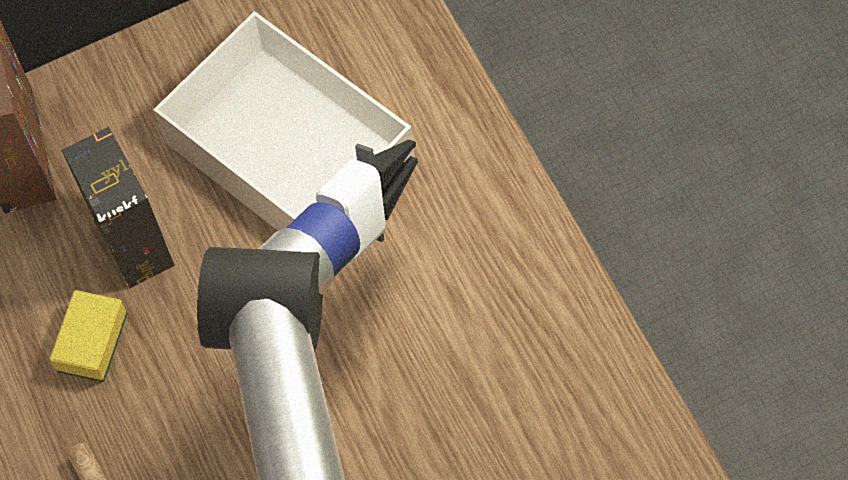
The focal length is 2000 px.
I want to know how far the box at pixel column 119, row 207 is from the camera. Use meters. Return JSON.
=> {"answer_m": 2.18}
For this image, is the sponge at pixel column 88, row 336 less than 1.1 metres away from the camera? Return JSON.
=> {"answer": false}
What's the range from the camera to the surface at column 305, row 128? Use meters. Return JSON.
=> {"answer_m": 2.41}
Check if the surface at column 803, row 146 is closer to camera than the bin at pixel column 272, row 121. Return JSON.
=> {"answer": false}
Is the surface at column 691, row 227 nearer the camera than the surface at column 22, row 188, or is it the reverse? Return JSON.
=> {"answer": "surface at column 22, row 188"}
